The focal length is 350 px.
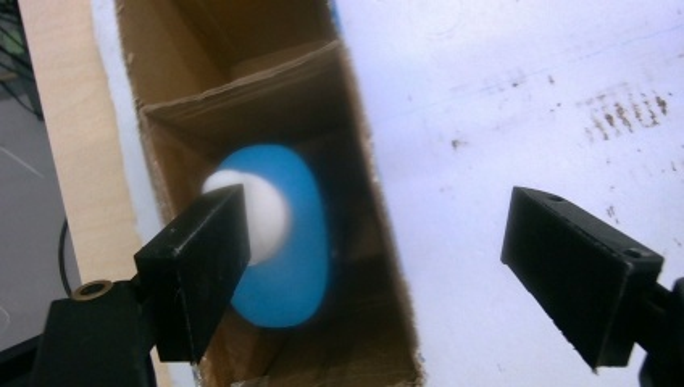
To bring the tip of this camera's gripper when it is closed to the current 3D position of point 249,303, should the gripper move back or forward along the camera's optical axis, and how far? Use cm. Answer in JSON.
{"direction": "forward", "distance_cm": 3.4}

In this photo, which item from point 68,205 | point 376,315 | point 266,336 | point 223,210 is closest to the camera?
point 223,210

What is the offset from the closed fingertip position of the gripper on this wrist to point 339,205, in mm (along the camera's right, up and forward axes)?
(-12, -3, 197)

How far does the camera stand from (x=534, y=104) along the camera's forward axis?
1.010ft

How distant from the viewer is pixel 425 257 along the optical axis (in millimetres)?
305

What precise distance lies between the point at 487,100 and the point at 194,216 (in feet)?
0.972

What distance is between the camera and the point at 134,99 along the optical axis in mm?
156

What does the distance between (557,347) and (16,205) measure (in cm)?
138.7

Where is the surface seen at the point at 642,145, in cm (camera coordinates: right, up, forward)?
(25.9, 4.1, 29.9)

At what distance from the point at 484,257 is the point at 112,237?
354 millimetres

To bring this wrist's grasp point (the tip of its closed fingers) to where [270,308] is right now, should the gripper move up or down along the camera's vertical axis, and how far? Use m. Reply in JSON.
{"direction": "down", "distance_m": 0.041}

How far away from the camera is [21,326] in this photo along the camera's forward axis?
1027mm

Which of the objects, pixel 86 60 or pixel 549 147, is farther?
pixel 86 60

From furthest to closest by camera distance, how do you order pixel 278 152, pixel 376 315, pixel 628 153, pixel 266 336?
pixel 628 153
pixel 376 315
pixel 266 336
pixel 278 152

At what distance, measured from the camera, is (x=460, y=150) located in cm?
30.9

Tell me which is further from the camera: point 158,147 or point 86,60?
point 86,60

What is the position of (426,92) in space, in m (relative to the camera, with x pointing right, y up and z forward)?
(0.076, 0.091, 0.315)

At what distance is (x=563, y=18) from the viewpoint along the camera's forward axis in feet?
1.022

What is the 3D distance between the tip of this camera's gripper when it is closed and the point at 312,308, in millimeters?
66

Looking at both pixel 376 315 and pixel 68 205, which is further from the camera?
pixel 68 205

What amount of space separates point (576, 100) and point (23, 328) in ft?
4.711

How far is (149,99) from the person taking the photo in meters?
0.166

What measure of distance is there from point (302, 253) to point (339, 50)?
9.0 cm

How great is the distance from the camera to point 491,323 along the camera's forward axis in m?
0.298

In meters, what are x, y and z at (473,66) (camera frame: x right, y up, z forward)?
(0.118, 0.114, 0.314)

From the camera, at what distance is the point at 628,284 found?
64mm

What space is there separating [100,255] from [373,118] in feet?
0.982
